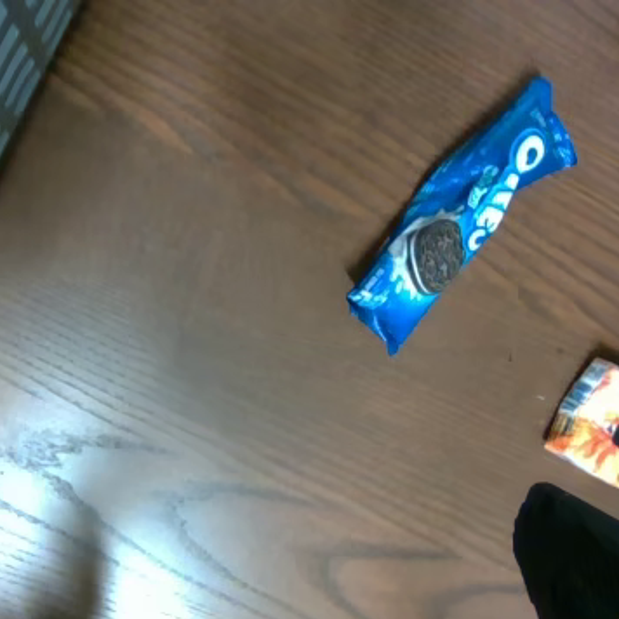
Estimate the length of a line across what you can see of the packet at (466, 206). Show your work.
True size ≈ 17.8 cm
Edge pixels: (361, 318), (555, 114)
Apparent size = √((555 - 361)² + (318 - 114)²) = 282 px
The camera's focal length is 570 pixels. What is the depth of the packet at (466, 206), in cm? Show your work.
Distance from the camera = focal length · true size / apparent size = 570 · 17.8 / 282 = 36.0 cm
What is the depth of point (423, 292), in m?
0.349
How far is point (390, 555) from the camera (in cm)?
39.8
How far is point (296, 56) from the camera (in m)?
0.359
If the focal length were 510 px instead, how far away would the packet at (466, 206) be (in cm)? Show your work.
Distance from the camera = focal length · true size / apparent size = 510 · 17.8 / 282 = 32.2 cm
